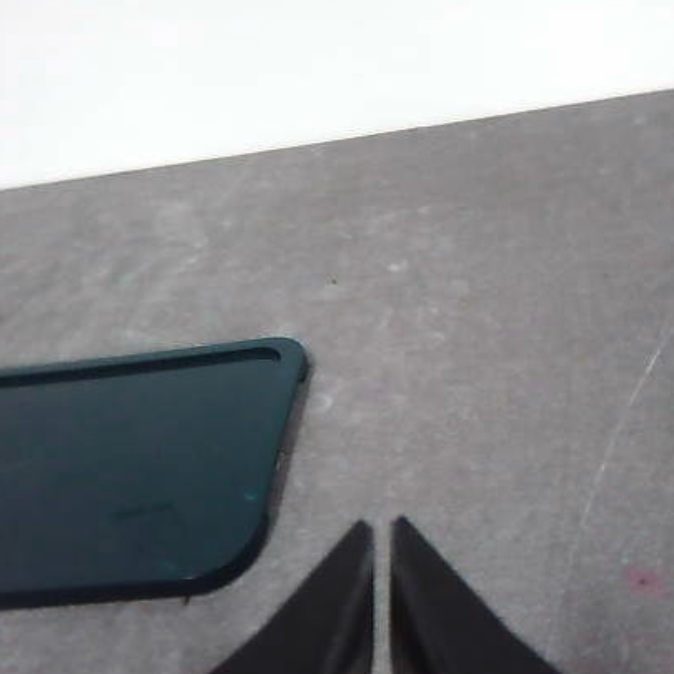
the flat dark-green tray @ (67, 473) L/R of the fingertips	left
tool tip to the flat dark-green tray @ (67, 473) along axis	19.7 cm
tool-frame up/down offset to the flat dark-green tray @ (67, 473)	down by 9.8 cm
